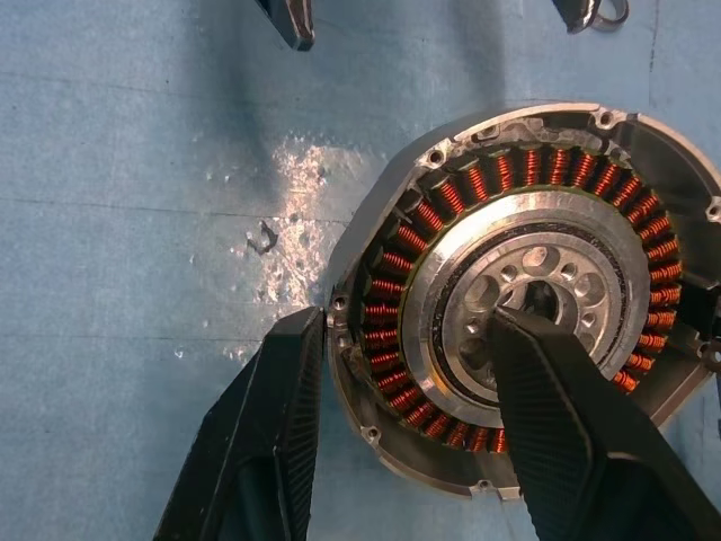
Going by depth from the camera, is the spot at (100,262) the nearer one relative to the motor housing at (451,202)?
no
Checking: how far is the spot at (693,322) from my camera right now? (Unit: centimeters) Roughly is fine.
roughly 11 centimetres
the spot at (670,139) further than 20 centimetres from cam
no
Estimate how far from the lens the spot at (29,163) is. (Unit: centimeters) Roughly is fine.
roughly 12 centimetres
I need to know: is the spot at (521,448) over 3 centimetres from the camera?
yes
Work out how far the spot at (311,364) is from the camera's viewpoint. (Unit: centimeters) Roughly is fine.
roughly 8 centimetres
